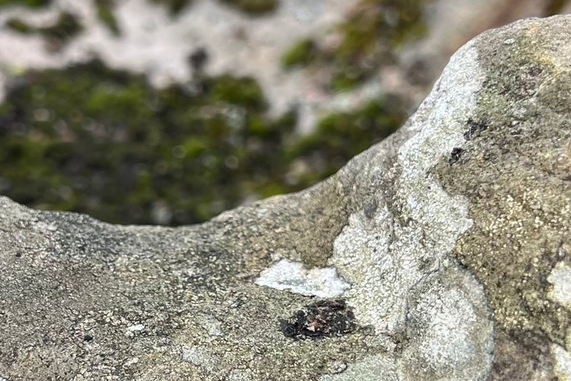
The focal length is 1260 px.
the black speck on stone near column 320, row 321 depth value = 0.274 m
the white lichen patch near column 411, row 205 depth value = 0.272 m
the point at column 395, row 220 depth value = 0.276 m
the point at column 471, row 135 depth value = 0.267 m
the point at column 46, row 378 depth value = 0.261 m
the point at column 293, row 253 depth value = 0.292 m
